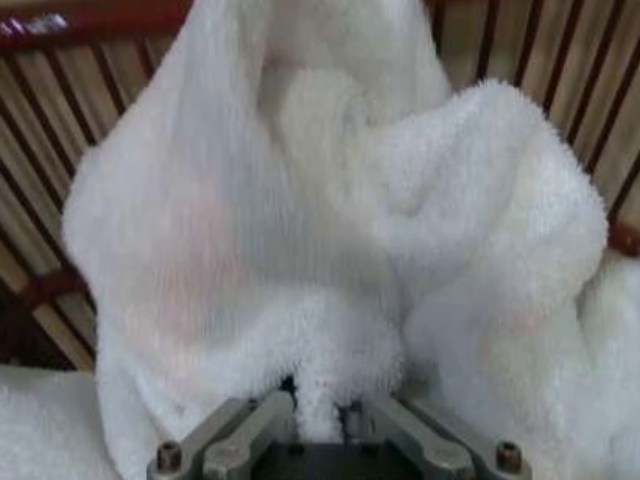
Measured from the camera, pixel [229, 429] is 0.151m away.
Looking through the camera, pixel [133, 17] is about 0.193m away.
Pixel [53, 147] is at a depth of 0.234m.
